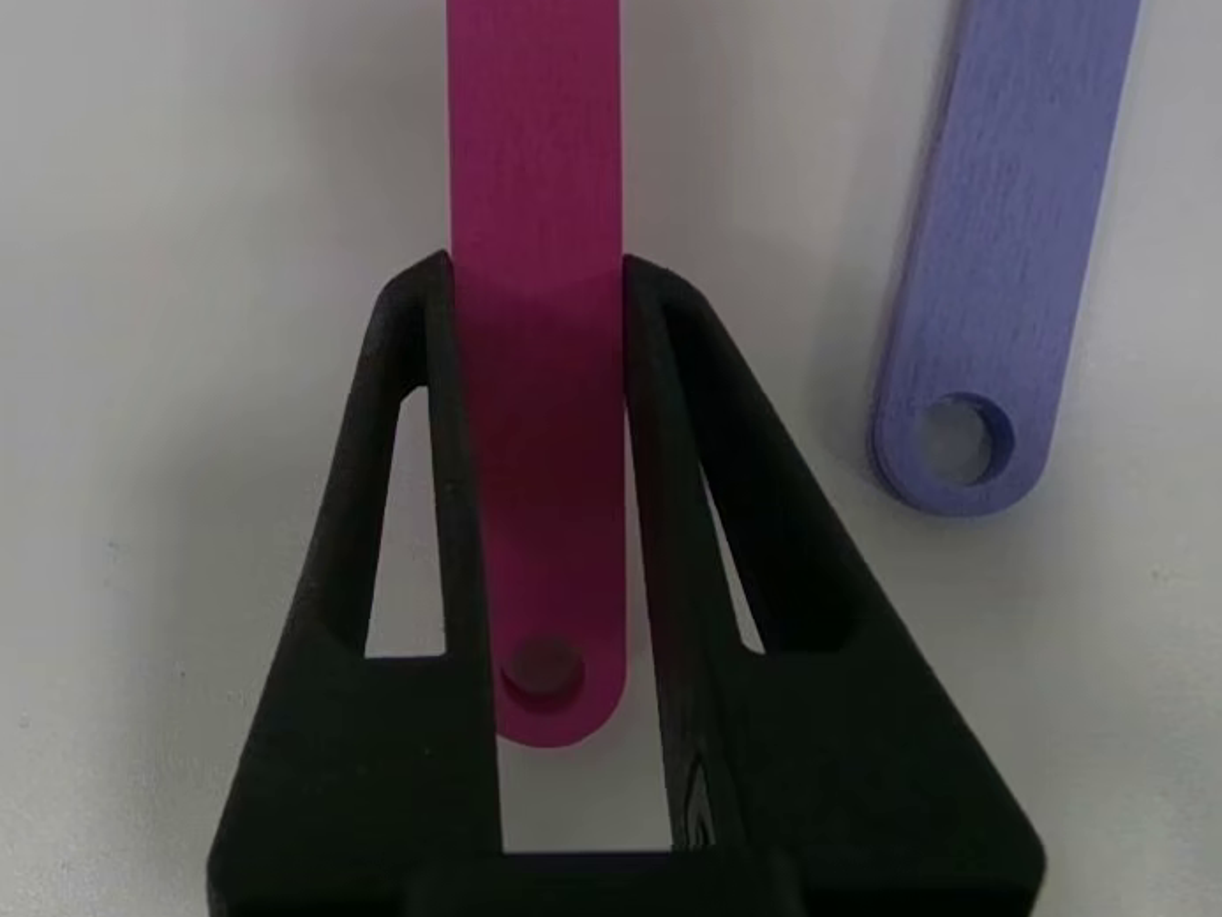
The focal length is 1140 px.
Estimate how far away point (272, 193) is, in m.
0.15
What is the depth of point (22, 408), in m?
0.15
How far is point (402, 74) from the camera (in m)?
0.15
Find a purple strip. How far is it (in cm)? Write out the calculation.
Location: (1014, 157)
Edge pixels: (934, 128), (1108, 165)
Size in pixels = sqrt((1108 - 934)**2 + (165 - 128)**2) = 178 px
True size ~ 1.9 cm
Distance = focal length * true size / size in pixels = 1140 * 1.9 / 178 = 12.2 cm
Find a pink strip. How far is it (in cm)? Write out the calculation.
Location: (531, 36)
Edge pixels: (449, 233), (620, 230)
Size in pixels = sqrt((620 - 449)**2 + (233 - 230)**2) = 171 px
True size ~ 1.7 cm
Distance = focal length * true size / size in pixels = 1140 * 1.7 / 171 = 11.3 cm
